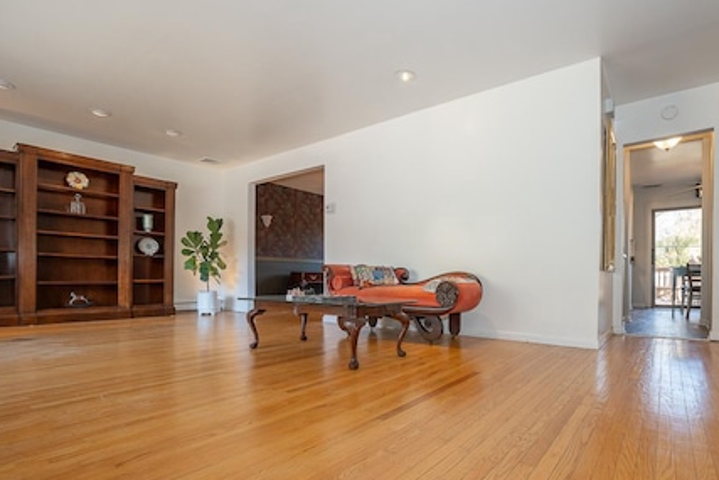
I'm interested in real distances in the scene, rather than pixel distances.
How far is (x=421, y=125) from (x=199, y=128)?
2878mm

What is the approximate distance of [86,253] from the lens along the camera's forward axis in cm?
588

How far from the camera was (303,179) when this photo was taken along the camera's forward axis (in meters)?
7.45

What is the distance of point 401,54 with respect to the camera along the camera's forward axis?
11.1ft

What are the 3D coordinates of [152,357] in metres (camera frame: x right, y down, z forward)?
(-1.46, 0.88, 2.90)

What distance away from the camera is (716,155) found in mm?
3328

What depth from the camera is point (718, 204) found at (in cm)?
326

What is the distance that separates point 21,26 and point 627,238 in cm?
641

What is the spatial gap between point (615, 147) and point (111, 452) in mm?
4687

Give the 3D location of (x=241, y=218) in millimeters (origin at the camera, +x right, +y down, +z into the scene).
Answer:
(-1904, -301, 6900)

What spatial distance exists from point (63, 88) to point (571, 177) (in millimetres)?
5019

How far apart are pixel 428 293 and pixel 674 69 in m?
3.00

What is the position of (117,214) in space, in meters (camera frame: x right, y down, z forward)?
(-3.37, -0.29, 6.07)

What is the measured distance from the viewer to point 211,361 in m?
2.73

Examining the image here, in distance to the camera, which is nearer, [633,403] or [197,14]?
[633,403]

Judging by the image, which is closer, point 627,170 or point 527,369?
point 527,369

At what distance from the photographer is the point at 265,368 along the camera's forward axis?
8.16 ft

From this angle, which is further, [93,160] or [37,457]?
[93,160]

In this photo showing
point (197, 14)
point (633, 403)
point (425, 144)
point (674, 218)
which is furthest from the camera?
point (674, 218)

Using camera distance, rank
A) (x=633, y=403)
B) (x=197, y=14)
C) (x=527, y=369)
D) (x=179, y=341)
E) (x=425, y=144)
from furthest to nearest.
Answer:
(x=425, y=144) > (x=179, y=341) > (x=197, y=14) > (x=527, y=369) > (x=633, y=403)

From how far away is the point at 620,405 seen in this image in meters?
1.52

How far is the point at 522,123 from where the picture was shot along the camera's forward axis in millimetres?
3578

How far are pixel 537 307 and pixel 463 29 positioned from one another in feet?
7.75
